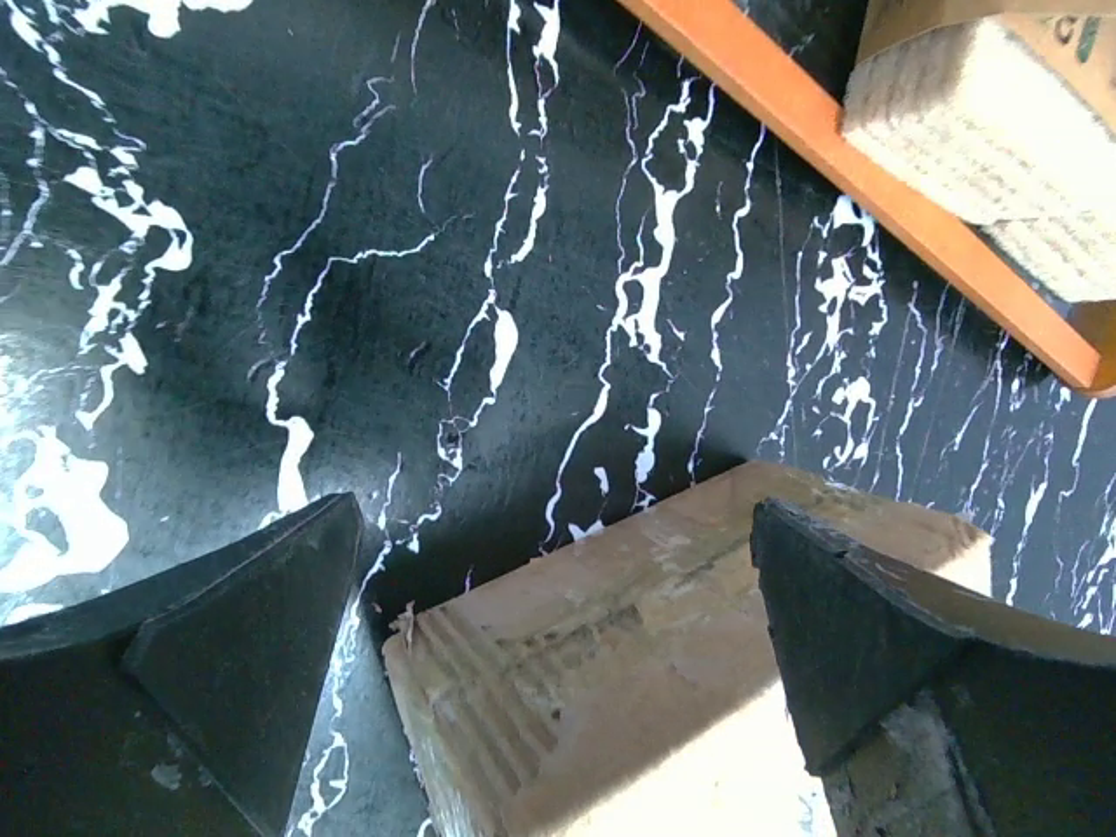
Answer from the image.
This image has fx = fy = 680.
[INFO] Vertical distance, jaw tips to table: 8.2 cm.
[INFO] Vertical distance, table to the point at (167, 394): 0.0 cm.
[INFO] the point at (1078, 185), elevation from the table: 7.1 cm.
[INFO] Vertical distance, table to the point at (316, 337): 0.0 cm.
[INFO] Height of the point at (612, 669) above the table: 7.5 cm.
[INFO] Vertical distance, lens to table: 20.8 cm.
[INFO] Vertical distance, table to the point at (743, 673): 9.8 cm.
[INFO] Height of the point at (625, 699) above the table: 8.6 cm.
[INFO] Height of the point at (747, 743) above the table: 10.5 cm.
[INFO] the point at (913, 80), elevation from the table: 5.3 cm.
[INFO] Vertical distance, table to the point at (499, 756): 8.2 cm.
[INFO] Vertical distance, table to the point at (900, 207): 2.5 cm.
